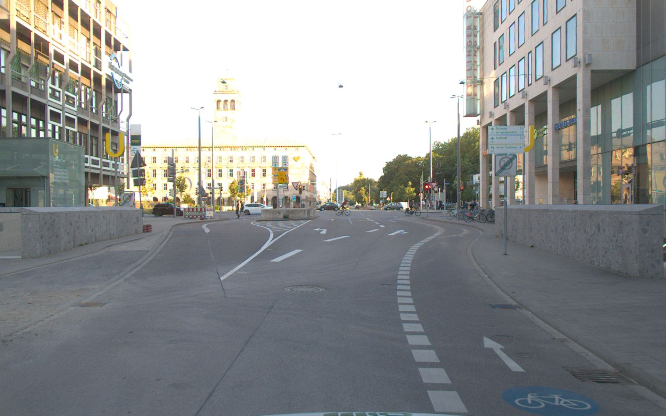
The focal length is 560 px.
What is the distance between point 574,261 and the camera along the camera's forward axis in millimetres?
14061

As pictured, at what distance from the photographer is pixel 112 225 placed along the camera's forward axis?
2131 cm

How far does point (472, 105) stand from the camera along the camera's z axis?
58.7 metres

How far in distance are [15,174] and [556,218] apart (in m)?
22.6

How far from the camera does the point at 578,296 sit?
9412mm

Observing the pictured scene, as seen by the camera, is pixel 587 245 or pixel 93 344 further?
pixel 587 245

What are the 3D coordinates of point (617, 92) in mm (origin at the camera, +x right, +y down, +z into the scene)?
(18254, -7023, 36685)

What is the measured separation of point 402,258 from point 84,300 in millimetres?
8512

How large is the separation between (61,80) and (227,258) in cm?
3510

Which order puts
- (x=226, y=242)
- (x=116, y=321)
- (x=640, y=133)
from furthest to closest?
(x=640, y=133), (x=226, y=242), (x=116, y=321)

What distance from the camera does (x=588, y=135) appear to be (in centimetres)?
3426

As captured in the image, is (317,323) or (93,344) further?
(317,323)

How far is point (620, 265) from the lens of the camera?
40.3 ft

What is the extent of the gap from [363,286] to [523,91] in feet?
128

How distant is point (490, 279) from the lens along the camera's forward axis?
39.0 feet

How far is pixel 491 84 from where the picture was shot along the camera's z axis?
55.8 meters

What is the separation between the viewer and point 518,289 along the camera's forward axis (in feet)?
34.1

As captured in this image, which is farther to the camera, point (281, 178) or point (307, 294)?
point (281, 178)

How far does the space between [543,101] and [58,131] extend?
37.1 meters

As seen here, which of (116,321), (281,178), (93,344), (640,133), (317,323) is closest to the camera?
(93,344)

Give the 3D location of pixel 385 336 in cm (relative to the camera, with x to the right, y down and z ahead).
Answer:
(56, 151, 672)

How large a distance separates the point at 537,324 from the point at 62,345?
236 inches

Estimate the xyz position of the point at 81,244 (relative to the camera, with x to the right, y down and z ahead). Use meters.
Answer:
(-8.57, 1.28, 18.69)
